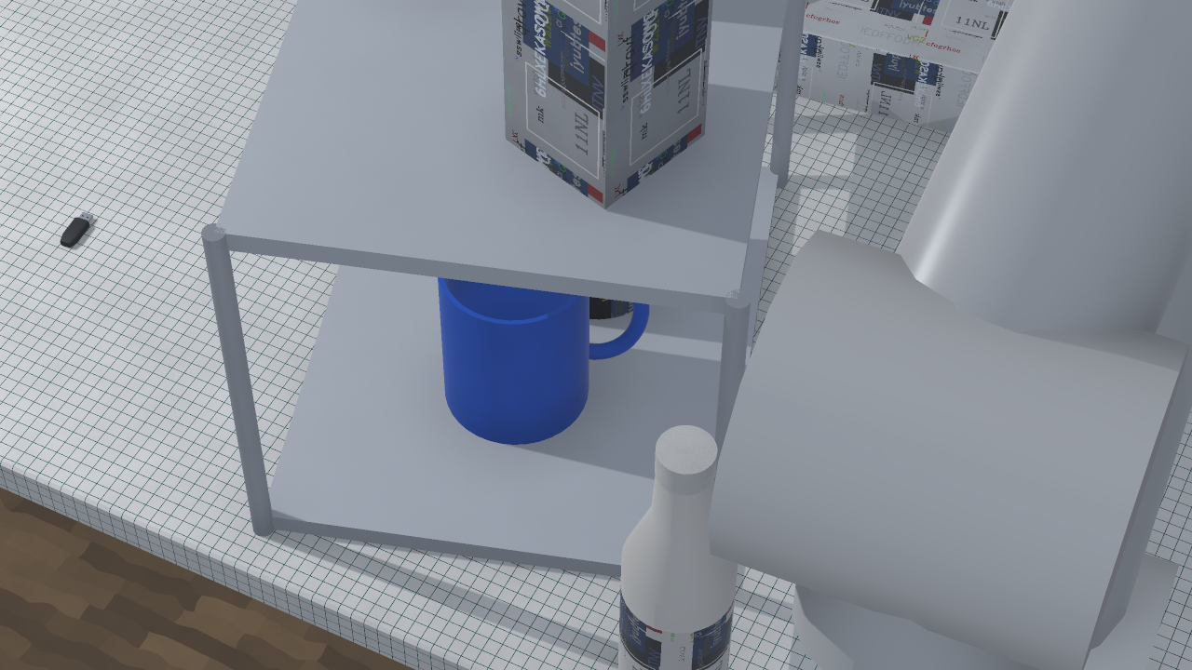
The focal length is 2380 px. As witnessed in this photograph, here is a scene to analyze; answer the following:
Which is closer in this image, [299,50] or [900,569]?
[900,569]

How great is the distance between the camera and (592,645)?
1.349m

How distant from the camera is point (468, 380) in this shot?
4.568ft

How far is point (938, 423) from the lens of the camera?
2.264 ft

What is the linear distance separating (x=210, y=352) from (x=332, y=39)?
0.275 meters

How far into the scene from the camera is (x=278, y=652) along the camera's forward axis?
7.198 feet

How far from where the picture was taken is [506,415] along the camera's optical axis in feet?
4.606

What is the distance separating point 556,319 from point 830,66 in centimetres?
35.9

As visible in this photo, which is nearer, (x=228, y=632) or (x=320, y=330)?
(x=320, y=330)

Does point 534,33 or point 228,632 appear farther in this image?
point 228,632

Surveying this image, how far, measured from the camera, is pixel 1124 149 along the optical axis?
0.711 meters

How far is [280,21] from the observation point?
5.519ft

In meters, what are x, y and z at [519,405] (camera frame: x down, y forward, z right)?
(0.041, 1.396, -0.045)

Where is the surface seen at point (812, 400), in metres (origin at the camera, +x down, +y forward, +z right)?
(0.019, 0.698, 0.064)

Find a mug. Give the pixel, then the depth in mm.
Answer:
(520,358), 1364 mm

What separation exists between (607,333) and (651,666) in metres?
0.292

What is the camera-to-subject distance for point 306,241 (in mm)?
1199

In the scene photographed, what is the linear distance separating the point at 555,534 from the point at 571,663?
0.082m
